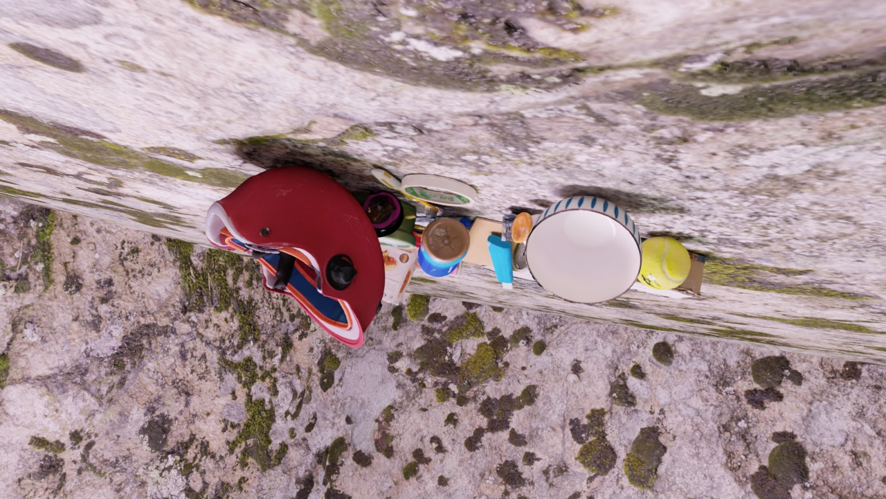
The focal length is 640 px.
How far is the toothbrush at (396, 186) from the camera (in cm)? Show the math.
Edge pixels: (373, 167), (436, 216)
Actual size across the view ≈ 9.7 cm
Size in pixels = √((436 - 373)² + (216 - 167)²) = 80 px
Distance from the camera = focal length · actual size / size in pixels = 640 · 9.7 / 80 = 77.6 cm
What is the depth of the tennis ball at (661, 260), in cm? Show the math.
Edge pixels: (663, 236), (663, 289)
Actual size across the view ≈ 6.4 cm
Size in pixels = 289 - 236 = 53 px
Distance from the camera = focal length · actual size / size in pixels = 640 · 6.4 / 53 = 77.3 cm
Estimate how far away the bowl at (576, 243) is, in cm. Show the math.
Edge pixels: (525, 251), (641, 251)
Actual size across the view ≈ 12.1 cm
Size in pixels = 641 - 525 = 116 px
Distance from the camera = focal length · actual size / size in pixels = 640 · 12.1 / 116 = 66.8 cm
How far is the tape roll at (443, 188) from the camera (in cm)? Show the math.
Edge pixels: (400, 183), (476, 196)
Actual size across the view ≈ 8.8 cm
Size in pixels = √((476 - 400)² + (196 - 183)²) = 77 px
Distance from the camera = focal length · actual size / size in pixels = 640 · 8.8 / 77 = 73.1 cm
